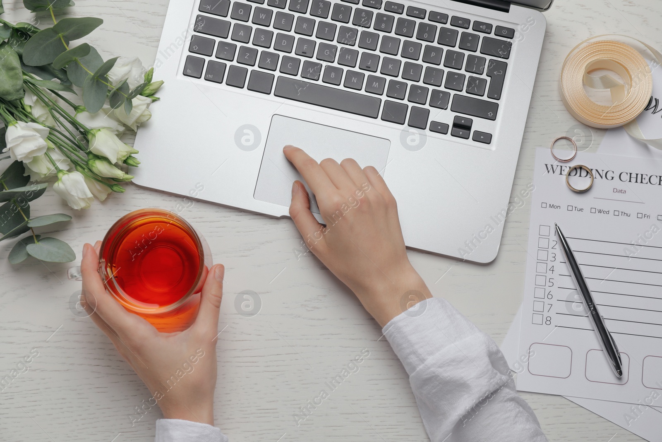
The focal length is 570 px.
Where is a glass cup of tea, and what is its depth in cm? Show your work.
Pixel: (154, 262)
Edge pixels: (105, 236), (202, 287)
Span in pixels = √((202 − 105)² + (287 − 236)²) = 110 px
Real span ≈ 8.5 cm
Distance from the camera = focal length × real span ÷ span in pixels = 570 × 8.5 ÷ 110 = 44.0 cm
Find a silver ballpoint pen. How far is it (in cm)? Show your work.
Pixel: (591, 306)
Edge pixels: (554, 223), (622, 375)
Span in pixels = √((622 − 554)² + (375 − 223)²) = 167 px
Real span ≈ 14.2 cm
Distance from the camera = focal length × real span ÷ span in pixels = 570 × 14.2 ÷ 167 = 48.5 cm
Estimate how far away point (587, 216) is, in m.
0.494
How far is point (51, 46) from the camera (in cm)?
44.4
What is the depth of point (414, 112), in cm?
47.4
